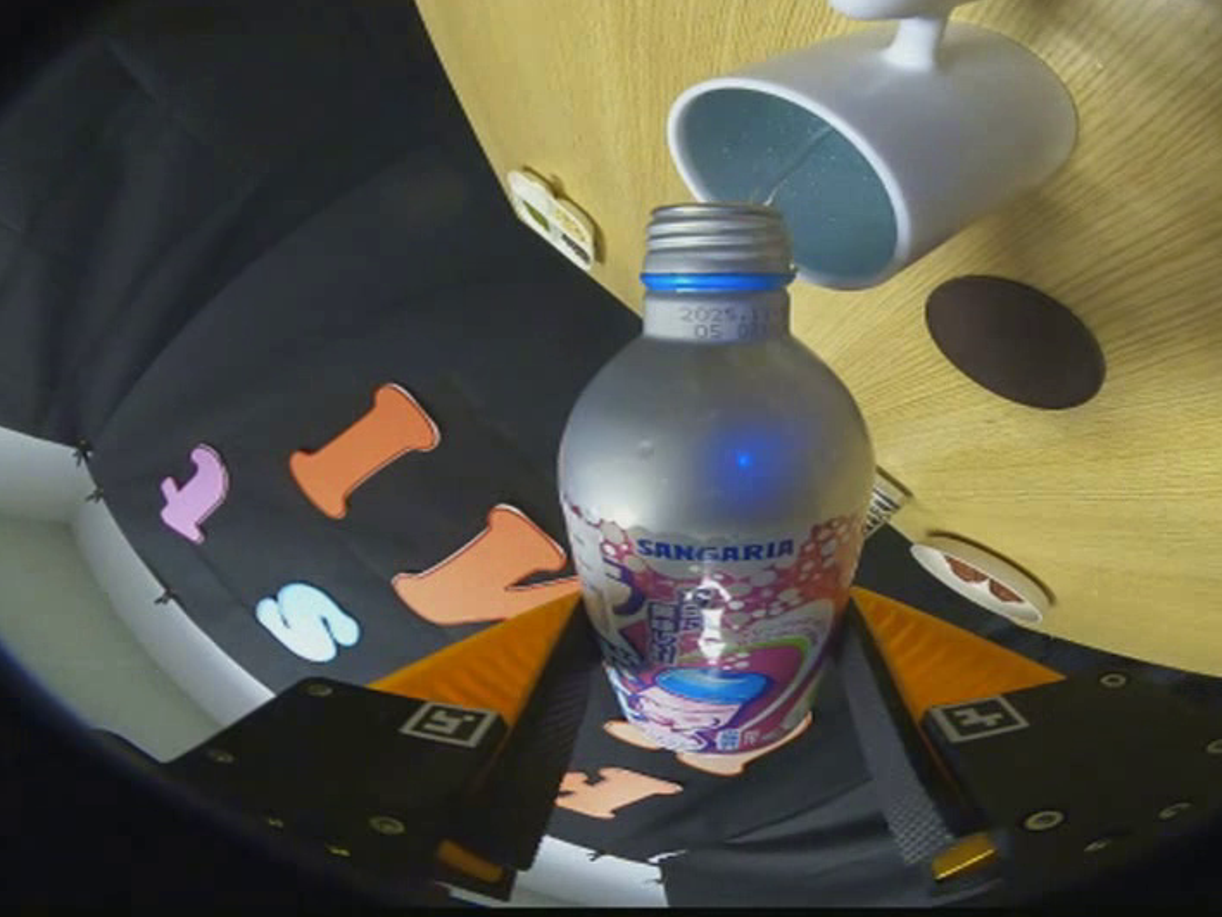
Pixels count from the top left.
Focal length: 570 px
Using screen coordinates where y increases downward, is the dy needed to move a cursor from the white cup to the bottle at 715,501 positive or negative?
positive
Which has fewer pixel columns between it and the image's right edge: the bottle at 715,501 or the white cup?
the white cup
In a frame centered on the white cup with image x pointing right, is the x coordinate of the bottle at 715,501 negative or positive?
negative
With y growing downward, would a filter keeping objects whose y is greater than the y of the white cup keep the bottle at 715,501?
yes
